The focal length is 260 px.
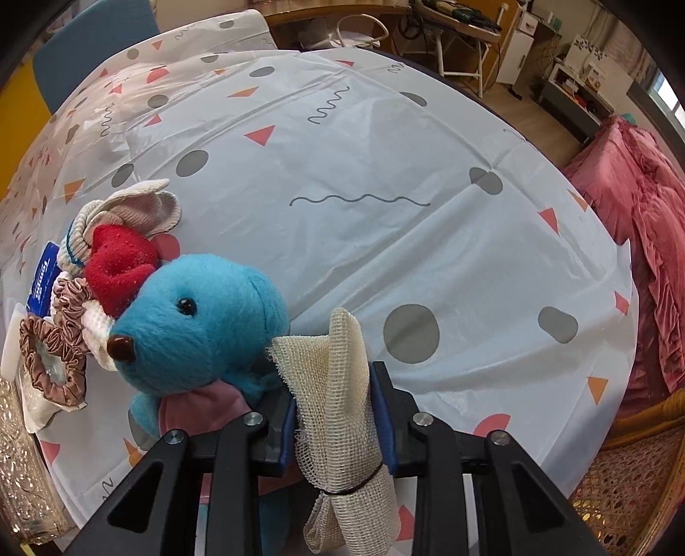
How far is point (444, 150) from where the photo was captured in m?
0.177

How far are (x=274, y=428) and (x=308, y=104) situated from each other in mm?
253

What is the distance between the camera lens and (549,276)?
14.2 centimetres

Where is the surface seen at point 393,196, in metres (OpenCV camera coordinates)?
(0.038, -0.067, 0.160)

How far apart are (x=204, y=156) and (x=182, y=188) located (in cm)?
3.6

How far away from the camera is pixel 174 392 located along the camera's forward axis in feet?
0.259

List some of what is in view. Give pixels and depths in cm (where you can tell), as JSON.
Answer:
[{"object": "pink bedspread", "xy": [642, 240]}, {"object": "blue plush mouse", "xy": [201, 321], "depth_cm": 8.2}, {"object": "beige sock", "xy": [137, 210], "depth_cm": 13.2}, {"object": "red sock", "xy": [118, 265], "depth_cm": 10.2}, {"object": "wicker chair", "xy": [634, 479]}, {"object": "blue packet", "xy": [41, 274]}]

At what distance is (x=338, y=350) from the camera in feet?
0.337

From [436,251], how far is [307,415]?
11.6 cm

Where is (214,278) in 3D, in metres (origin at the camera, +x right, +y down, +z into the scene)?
(-0.046, -0.008, 0.091)

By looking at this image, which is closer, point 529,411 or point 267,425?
point 267,425

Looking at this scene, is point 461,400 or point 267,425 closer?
point 267,425

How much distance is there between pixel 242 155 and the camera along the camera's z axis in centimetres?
17.7

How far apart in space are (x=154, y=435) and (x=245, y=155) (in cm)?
19.8

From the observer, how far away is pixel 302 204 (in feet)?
0.524

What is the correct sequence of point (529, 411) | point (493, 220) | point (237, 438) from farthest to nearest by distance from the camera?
1. point (493, 220)
2. point (529, 411)
3. point (237, 438)

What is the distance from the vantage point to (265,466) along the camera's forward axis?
0.200 feet

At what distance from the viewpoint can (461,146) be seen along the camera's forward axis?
180 millimetres
